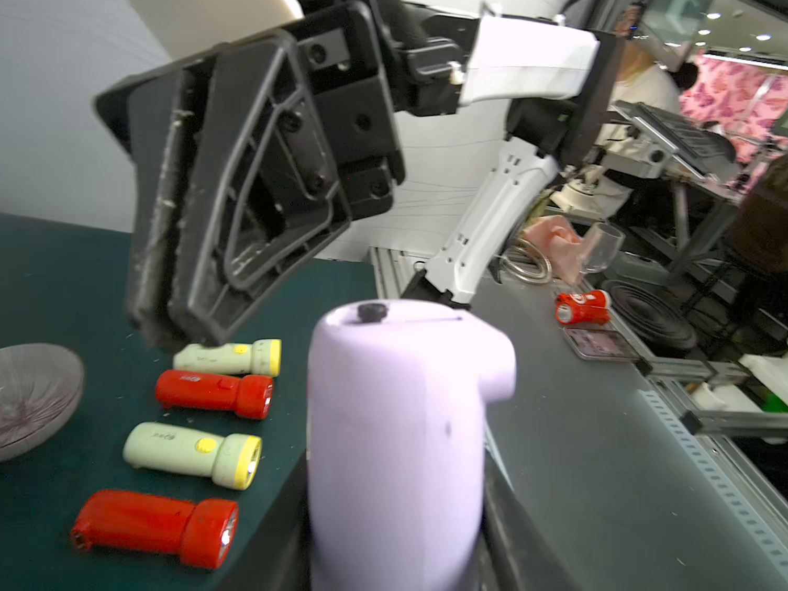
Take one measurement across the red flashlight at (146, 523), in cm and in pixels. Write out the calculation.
True span ≈ 12.5 cm
Edges: (79, 513), (233, 536)
Span in the image = √((233 - 79)² + (536 - 513)²) = 156 px
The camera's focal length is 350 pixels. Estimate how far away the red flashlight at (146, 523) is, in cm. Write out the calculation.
Distance = focal length × true span / span in the image = 350 × 12.5 / 156 = 28.0 cm
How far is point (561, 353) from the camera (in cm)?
66.0
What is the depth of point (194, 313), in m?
0.083
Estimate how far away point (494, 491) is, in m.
0.075
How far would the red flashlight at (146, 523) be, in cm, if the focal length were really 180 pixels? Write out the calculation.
Distance = focal length × true span / span in the image = 180 × 12.5 / 156 = 14.4 cm
